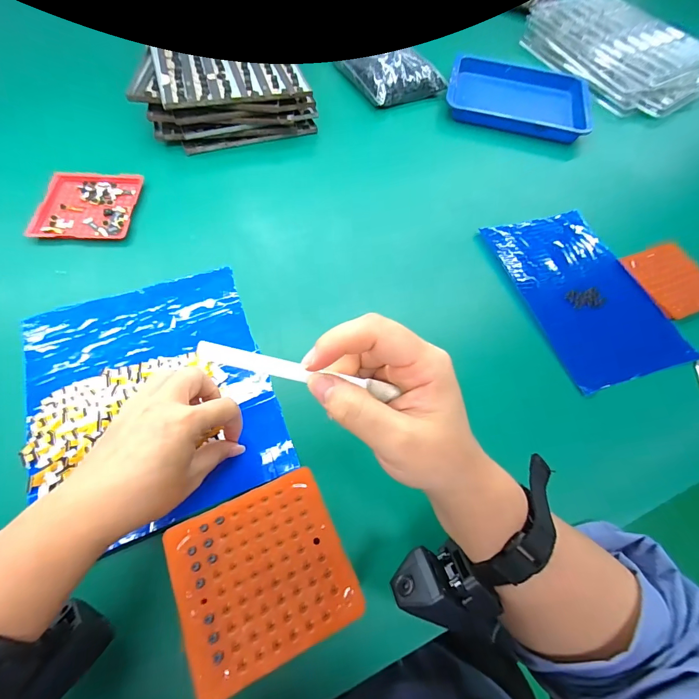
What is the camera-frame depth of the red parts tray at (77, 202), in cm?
43.0
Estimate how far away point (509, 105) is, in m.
0.578
